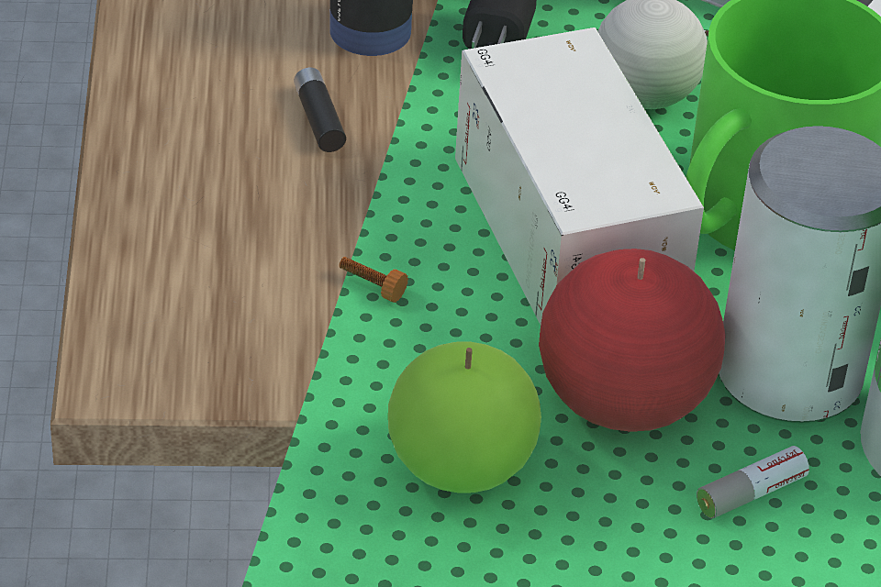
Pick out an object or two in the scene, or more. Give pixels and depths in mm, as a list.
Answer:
- can [805,275]: 1084 mm
- battery [319,109]: 1271 mm

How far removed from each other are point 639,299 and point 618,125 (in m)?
0.12

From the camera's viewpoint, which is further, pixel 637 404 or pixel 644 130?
pixel 644 130

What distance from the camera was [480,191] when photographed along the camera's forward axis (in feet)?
4.06

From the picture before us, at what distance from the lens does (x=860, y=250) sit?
107.6 cm

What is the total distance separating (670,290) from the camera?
1.10 m

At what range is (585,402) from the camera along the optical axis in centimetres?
110.7

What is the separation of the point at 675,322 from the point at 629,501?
8.1 centimetres

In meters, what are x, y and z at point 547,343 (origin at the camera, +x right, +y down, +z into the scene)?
(0.046, 0.021, 1.115)

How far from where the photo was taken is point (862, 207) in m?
1.07

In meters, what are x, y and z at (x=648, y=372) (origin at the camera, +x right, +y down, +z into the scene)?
(0.087, 0.033, 1.092)

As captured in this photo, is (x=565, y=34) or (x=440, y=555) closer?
(x=440, y=555)

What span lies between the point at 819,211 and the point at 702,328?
0.243 ft

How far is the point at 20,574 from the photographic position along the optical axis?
224.3 centimetres

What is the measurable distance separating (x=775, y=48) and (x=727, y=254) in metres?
0.10

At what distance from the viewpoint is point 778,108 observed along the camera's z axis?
1.17 m

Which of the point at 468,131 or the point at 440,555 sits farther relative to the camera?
the point at 468,131

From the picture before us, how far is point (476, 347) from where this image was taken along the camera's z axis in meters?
1.09
